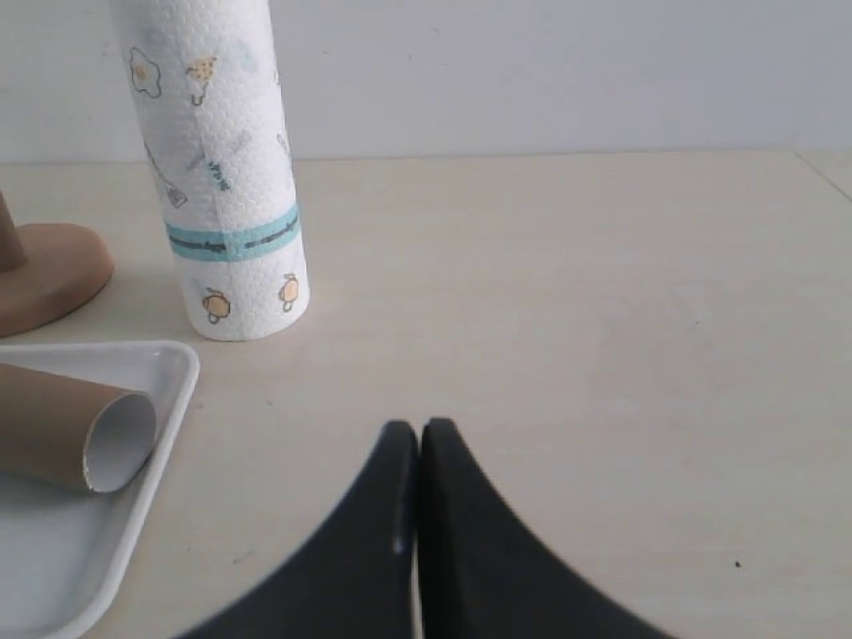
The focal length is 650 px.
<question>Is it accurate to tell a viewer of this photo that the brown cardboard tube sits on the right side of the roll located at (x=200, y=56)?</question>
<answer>no</answer>
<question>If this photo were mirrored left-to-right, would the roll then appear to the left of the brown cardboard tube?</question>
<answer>yes</answer>
